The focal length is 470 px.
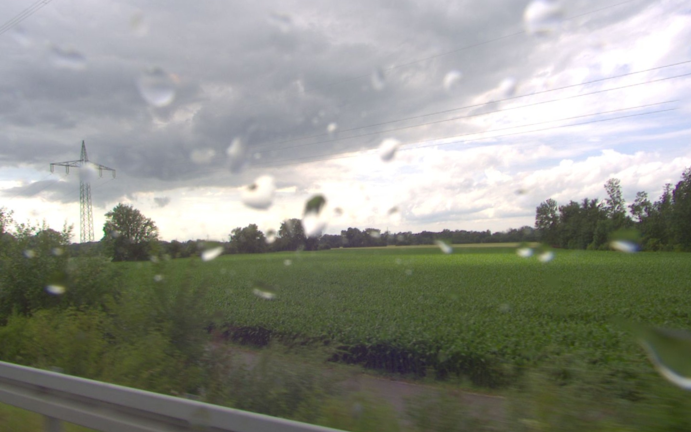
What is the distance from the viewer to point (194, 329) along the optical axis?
402 inches

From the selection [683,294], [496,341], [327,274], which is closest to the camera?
[496,341]

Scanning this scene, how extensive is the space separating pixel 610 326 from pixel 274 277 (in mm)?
47949

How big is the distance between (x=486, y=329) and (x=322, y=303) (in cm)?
1388

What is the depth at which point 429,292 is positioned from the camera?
4296 cm

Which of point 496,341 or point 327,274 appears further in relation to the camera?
point 327,274

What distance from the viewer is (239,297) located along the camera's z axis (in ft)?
137

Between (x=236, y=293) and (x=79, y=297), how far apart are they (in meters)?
32.5

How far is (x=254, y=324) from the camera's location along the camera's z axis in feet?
91.6

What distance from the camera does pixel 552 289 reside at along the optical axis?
43.3 m

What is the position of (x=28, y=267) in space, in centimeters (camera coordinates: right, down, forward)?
(-883, 136, 1266)

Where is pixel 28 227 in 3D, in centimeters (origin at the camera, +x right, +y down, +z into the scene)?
(-1059, 36, 1527)

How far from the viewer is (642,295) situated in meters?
36.2

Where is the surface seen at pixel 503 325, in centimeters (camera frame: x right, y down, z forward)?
(829, 554, 2516)

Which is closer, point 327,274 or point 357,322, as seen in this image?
point 357,322

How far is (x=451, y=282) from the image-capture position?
5296cm

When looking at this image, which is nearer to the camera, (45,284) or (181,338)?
(181,338)

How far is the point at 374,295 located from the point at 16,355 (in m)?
34.7

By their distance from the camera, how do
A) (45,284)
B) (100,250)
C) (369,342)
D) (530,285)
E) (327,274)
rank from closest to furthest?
(45,284)
(100,250)
(369,342)
(530,285)
(327,274)

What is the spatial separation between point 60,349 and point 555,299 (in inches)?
1381

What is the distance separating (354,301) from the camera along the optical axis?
125 ft

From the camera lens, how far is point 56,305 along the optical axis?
505 inches

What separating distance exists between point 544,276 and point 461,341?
41.4 m
